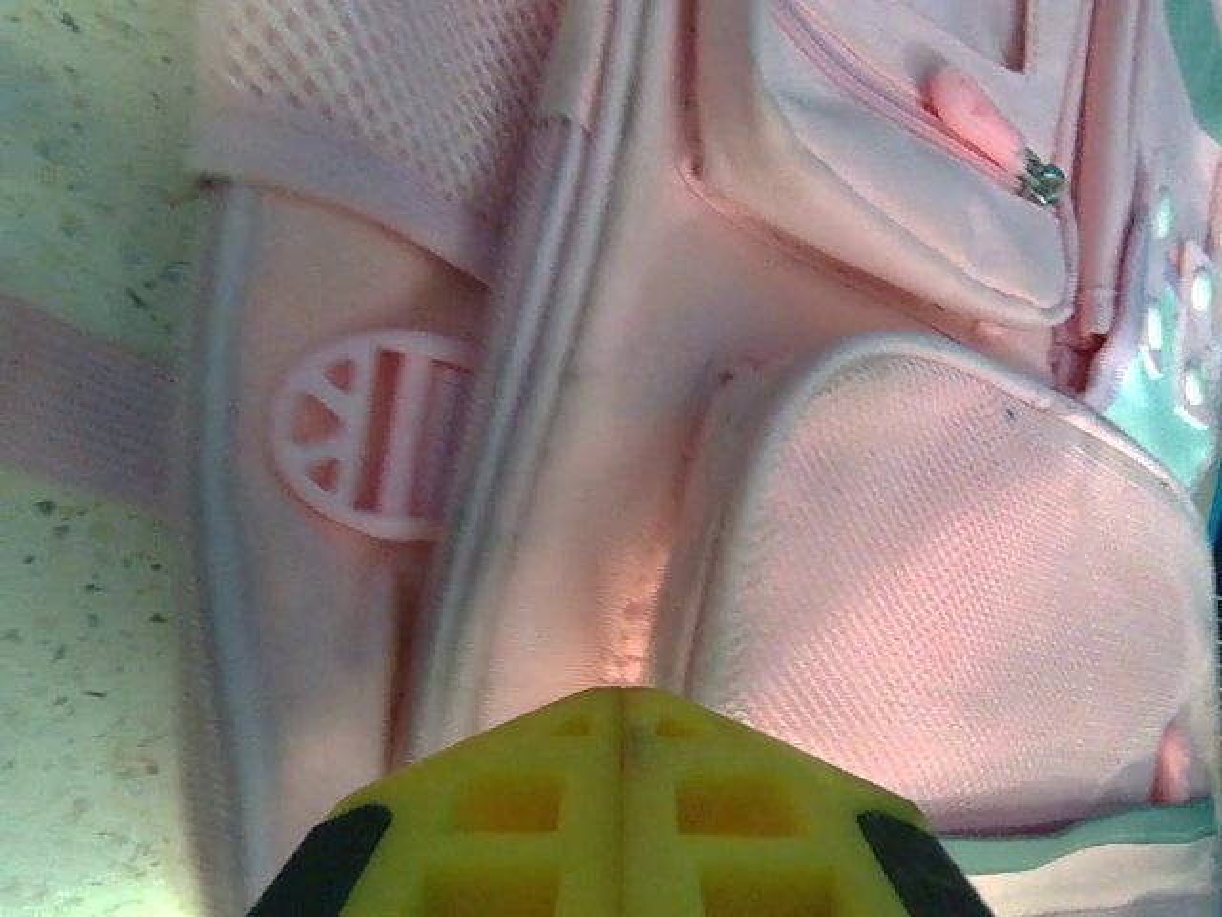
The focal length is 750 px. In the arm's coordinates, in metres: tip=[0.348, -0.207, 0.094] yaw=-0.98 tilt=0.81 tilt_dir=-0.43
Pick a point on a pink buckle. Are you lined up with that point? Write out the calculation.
Pink buckle: at (367, 415)
Where the gripper would land, going straight down: (495, 665)
Offset right in the picture ≈ -0.013 m
Offset up in the picture ≈ 0.039 m
Picture right, in the arm's axes = (cos(yaw), sin(yaw)) = (cos(-0.98), sin(-0.98)) = (0.557, -0.830)
Picture up, in the arm's axes = (-sin(yaw), cos(yaw)) = (0.830, 0.557)
Move = offset right × picture right + offset up × picture up = -0.013 × (0.557, -0.830) + 0.039 × (0.830, 0.557) = (0.025, 0.033) m
Target = tip + move = (0.348, -0.207) + (0.025, 0.033) = (0.373, -0.174) m
Length of the move = √(0.025² + 0.033²) = 0.041 m
Lined up (within 0.02 m)? 0.041 ≥ 0.02, so no
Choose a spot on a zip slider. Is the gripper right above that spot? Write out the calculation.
Zip slider: at (951, 90)
Where the gripper would land, going straight down: (495, 665)
Offset right in the picture ≈ 0.095 m
Offset up in the picture ≈ 0.105 m
Picture right, in the arm's axes = (cos(yaw), sin(yaw)) = (cos(-0.98), sin(-0.98)) = (0.557, -0.830)
Picture up, in the arm's axes = (-sin(yaw), cos(yaw)) = (0.830, 0.557)
Move = offset right × picture right + offset up × picture up = 0.095 × (0.557, -0.830) + 0.105 × (0.830, 0.557) = (0.140, -0.020) m
Target = tip + move = (0.348, -0.207) + (0.140, -0.020) = (0.488, -0.227) m
Length of the move = √(0.140² + (-0.020)²) = 0.141 m
Lined up (within 0.02 m)? 0.141 ≥ 0.02, so no
